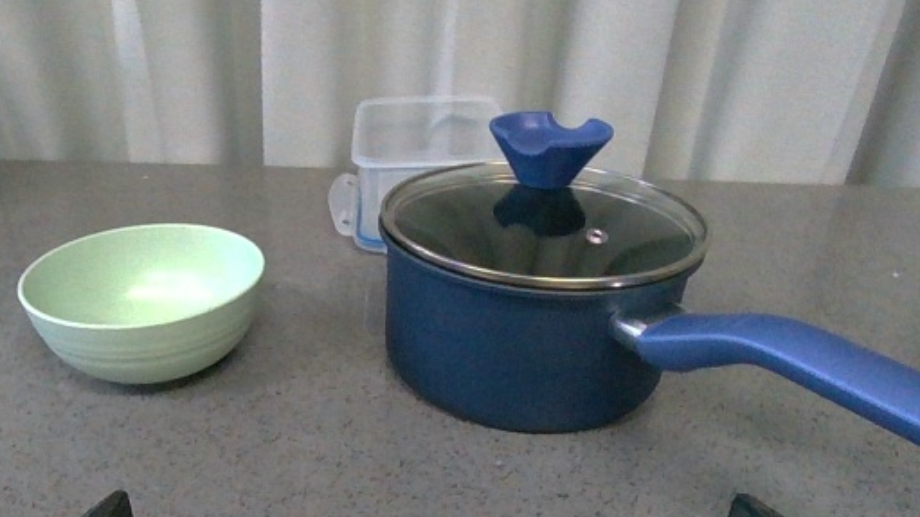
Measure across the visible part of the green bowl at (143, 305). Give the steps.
True size: about 12.2 cm
Edge pixels: (22, 303), (256, 303)
Size in pixels = 256 - 22 = 234 px
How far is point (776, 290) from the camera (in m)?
0.51
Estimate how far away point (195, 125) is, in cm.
74.1
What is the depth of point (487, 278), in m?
0.32
